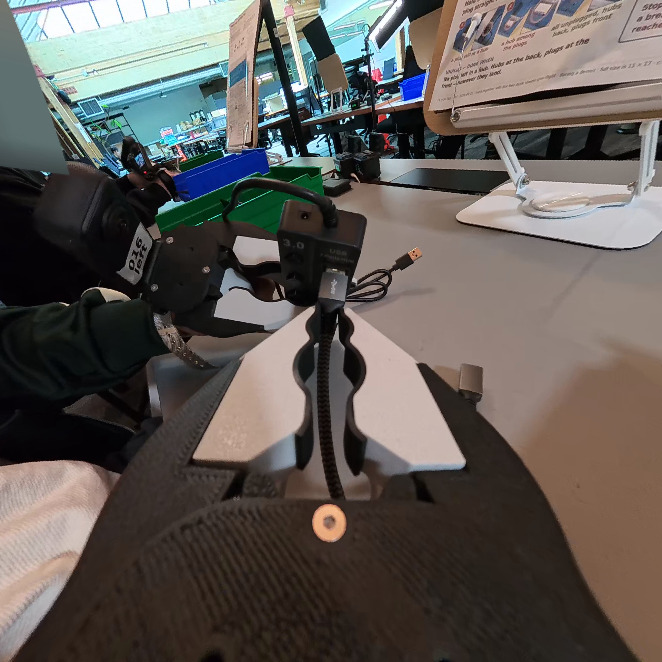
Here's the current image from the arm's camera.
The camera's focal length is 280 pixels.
Using depth, how far is the hub located at column 322, row 243 from the grey table located at column 501, row 322?
212 millimeters

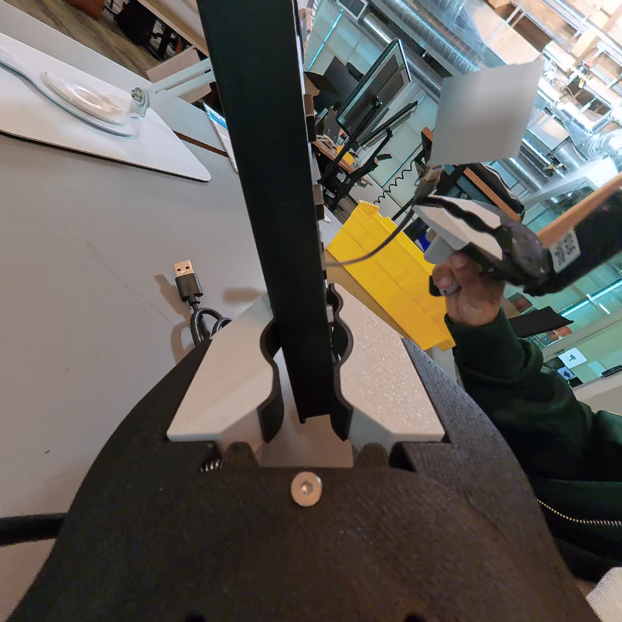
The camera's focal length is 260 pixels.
Using depth, how far is the desk located at column 84, row 235 from the hub located at column 266, row 161?
170 millimeters

